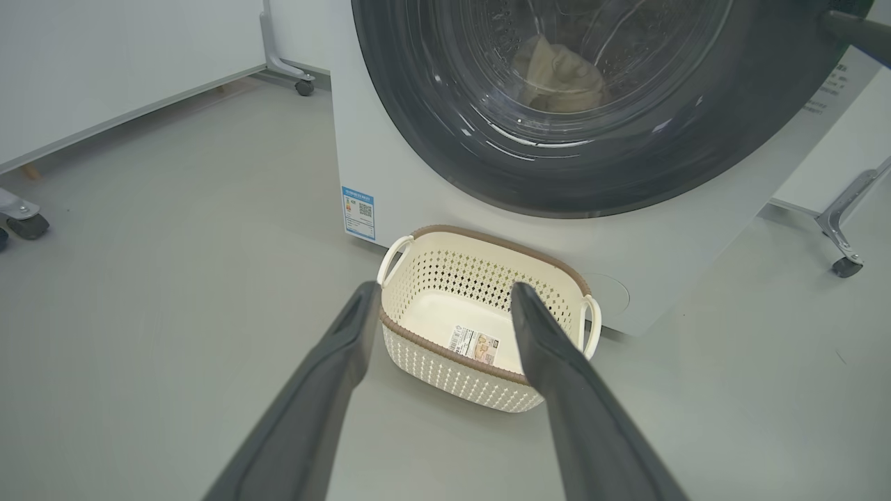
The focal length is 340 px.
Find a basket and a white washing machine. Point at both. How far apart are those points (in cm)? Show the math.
Basket: pixel (453, 275), depth: about 60.0 cm
White washing machine: pixel (548, 122), depth: about 42.8 cm
Offset in the image plane: about 24.2 cm
Depth offset = 60.0 - 42.8 = 17.2 cm
Total distance = sqrt(offset in the image plane^2 + depth offset^2) = sqrt(24.2^2 + 17.2^2) = 29.7 cm
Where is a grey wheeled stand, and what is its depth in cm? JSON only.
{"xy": [276, 65], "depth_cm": 124.5}
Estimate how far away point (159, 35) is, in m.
0.87
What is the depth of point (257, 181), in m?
0.82
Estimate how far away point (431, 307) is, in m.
0.60
